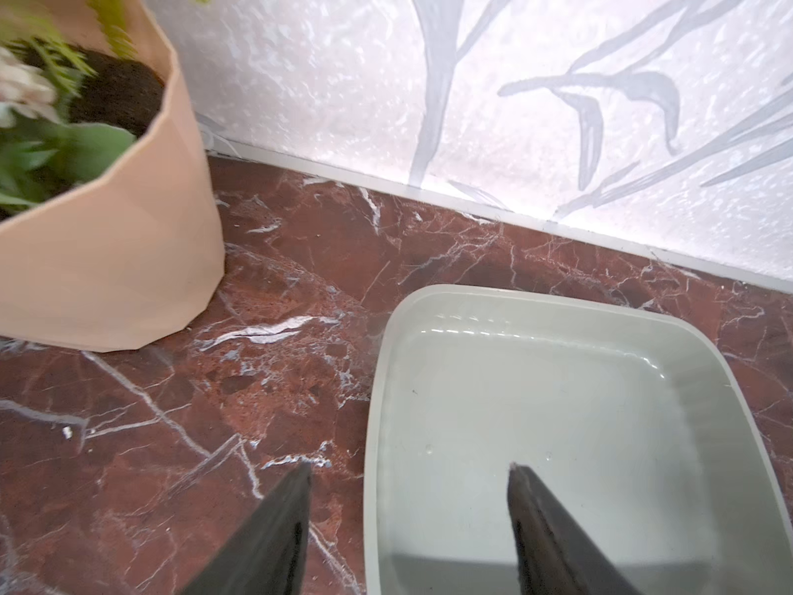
How far off is the box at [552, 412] from whoever took this picture? Use a full sentence.
Answer: The distance between the lens and the box is 337 mm.
From the jaws, how far left or right is the box? Use a full sentence.
Answer: The left/right displacement of the box relative to the tool tip is 146 mm to the right.
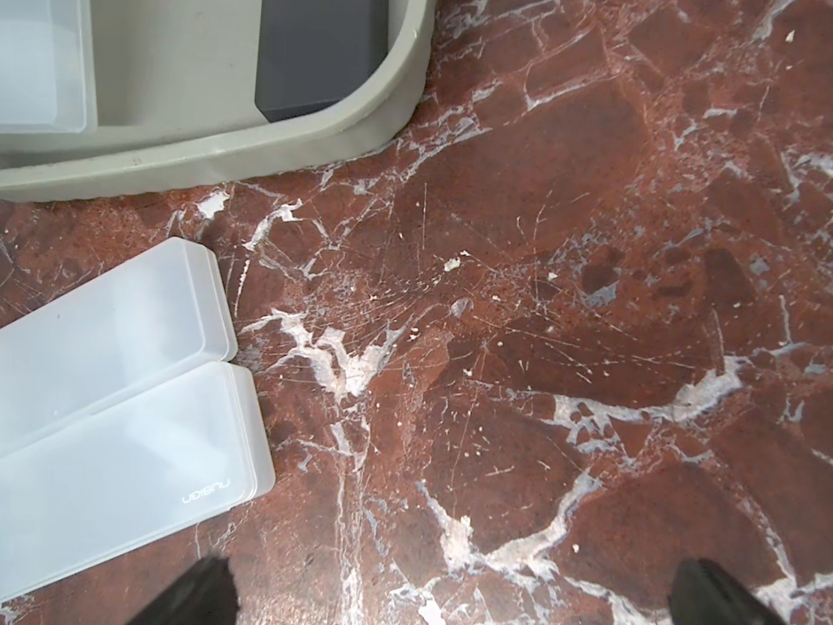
How far off is the translucent white pencil case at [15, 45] from whoever took this picture? Use a full sentence.
Answer: The distance between the lens and the translucent white pencil case is 269 mm.
From the jaws, how far left or right is the translucent white pencil case? Use a full sentence.
Answer: The left/right displacement of the translucent white pencil case relative to the tool tip is 250 mm to the left.
